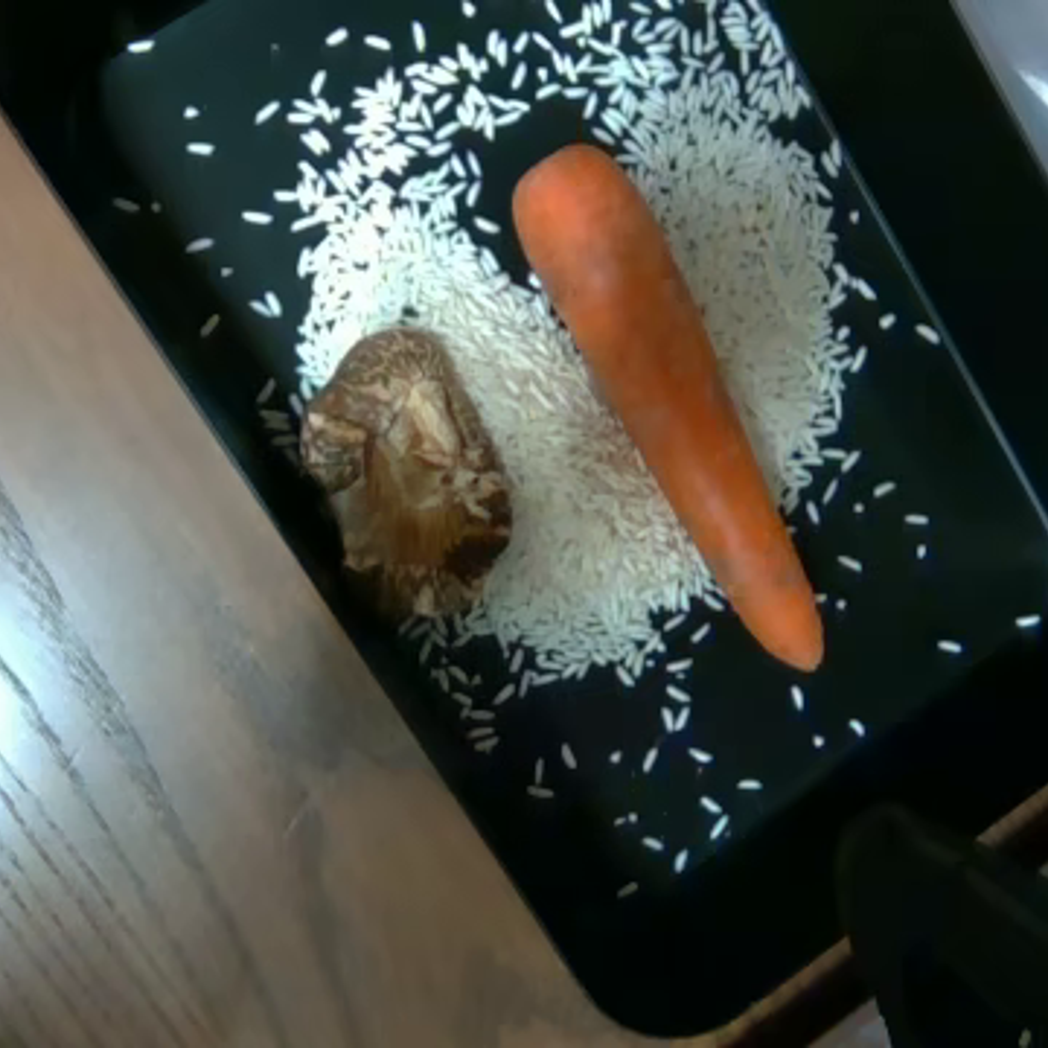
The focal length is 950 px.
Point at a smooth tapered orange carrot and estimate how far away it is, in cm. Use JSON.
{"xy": [586, 228], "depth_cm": 20.9}
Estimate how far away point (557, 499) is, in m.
0.24
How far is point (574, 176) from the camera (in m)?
0.21
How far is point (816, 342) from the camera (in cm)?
24.5
